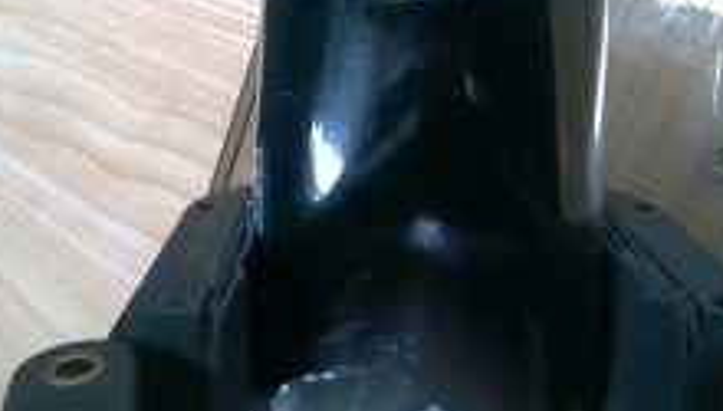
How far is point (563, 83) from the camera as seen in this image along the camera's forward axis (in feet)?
0.27

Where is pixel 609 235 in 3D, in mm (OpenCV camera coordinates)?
(32, 4, 92)

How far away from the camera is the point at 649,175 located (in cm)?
16.7

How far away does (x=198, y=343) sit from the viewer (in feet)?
0.23

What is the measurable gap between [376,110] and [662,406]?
0.148 ft

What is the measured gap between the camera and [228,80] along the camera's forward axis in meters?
0.23

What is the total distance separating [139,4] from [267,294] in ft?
0.64

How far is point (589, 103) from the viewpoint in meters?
0.08

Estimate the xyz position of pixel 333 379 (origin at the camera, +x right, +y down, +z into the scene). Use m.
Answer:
(-0.003, 0.020, 0.083)

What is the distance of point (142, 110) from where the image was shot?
0.25m

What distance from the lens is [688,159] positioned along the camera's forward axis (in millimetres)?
163

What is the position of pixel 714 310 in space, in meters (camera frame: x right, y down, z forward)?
(0.036, 0.011, 0.072)

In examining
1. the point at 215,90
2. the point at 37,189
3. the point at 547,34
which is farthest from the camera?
the point at 37,189

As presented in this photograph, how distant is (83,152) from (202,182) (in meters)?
0.06

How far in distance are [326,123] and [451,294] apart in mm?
24

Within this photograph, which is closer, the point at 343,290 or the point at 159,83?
the point at 343,290

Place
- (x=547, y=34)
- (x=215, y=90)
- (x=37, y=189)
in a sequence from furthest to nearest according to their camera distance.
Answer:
(x=37, y=189) > (x=215, y=90) > (x=547, y=34)

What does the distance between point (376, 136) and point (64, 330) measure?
23.8 cm

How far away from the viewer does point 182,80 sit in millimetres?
242

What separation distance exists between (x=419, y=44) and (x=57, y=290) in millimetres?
243

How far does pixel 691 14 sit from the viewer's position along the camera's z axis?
0.528ft

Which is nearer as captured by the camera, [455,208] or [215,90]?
[455,208]

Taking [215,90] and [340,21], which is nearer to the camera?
[340,21]
